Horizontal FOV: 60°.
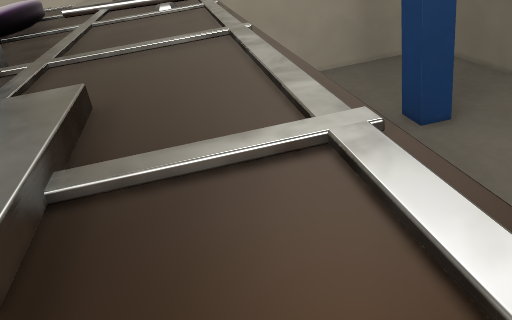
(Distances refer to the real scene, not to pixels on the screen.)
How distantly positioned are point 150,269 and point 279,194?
63mm

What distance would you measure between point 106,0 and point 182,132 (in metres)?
1.203

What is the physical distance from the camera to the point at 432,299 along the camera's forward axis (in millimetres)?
127

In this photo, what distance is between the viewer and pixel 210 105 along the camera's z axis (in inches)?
12.54

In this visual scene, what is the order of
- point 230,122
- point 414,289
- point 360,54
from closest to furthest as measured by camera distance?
1. point 414,289
2. point 230,122
3. point 360,54

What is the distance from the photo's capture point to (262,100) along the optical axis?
1.021ft

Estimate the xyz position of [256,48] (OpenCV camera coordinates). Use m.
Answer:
(0.000, -0.109, 0.433)

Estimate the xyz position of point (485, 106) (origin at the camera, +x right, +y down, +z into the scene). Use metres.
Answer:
(1.229, -0.286, 2.372)

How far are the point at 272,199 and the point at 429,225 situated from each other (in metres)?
0.067

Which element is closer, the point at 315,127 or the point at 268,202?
the point at 268,202

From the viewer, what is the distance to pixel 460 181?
180 mm

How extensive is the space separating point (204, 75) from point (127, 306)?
0.936ft

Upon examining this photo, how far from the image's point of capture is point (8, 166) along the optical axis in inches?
8.22

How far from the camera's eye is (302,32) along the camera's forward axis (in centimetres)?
332.1

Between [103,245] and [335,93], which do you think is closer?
[103,245]

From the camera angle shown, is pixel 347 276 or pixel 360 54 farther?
pixel 360 54

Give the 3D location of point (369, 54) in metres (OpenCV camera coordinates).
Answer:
(0.895, -0.832, 3.492)

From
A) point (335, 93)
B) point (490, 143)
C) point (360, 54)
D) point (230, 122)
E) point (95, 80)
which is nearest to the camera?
point (230, 122)

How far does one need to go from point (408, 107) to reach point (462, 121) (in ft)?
0.898

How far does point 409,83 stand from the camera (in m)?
2.290

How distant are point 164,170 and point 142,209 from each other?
0.027 meters

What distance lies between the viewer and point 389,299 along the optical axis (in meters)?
0.129

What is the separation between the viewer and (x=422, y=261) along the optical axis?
14.1 cm
